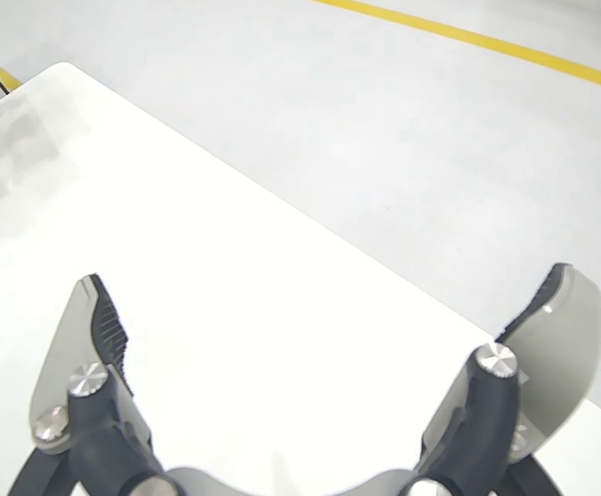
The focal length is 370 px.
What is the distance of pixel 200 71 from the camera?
1661mm

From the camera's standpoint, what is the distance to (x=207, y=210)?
462 millimetres

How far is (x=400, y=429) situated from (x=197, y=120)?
1462mm

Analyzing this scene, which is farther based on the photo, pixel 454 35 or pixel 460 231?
pixel 454 35

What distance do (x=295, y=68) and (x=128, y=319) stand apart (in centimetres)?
151.7

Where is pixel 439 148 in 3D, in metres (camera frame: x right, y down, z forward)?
(0.486, -0.354, 1.273)

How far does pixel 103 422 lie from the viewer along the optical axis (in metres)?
0.07

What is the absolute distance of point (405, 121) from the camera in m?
1.37

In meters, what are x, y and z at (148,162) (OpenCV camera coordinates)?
(-0.211, -0.122, 0.518)

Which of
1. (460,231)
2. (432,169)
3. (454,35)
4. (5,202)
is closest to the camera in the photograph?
(5,202)

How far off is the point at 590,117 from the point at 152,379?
5.337ft

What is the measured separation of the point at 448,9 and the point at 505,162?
1073 millimetres

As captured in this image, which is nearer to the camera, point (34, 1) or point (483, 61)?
point (483, 61)

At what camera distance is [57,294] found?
1.417 ft

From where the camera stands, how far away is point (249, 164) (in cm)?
135.0

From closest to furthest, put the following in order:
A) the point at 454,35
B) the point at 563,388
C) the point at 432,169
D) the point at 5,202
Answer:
the point at 563,388
the point at 5,202
the point at 432,169
the point at 454,35

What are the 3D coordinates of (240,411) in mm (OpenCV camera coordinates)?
(-55, 146, 336)

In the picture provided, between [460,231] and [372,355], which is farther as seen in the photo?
[460,231]

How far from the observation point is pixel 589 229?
1.03m

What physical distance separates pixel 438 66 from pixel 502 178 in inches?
25.83

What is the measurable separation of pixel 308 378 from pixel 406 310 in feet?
0.37

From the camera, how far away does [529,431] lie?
7.5 cm

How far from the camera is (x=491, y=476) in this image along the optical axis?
0.06 m
